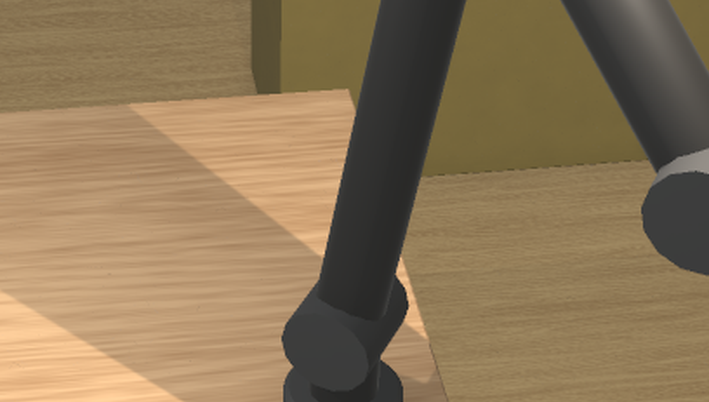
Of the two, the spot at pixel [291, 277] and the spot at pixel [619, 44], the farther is the spot at pixel [291, 277].
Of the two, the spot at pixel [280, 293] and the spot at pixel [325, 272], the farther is the spot at pixel [280, 293].
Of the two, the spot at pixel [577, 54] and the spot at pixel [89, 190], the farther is the spot at pixel [577, 54].
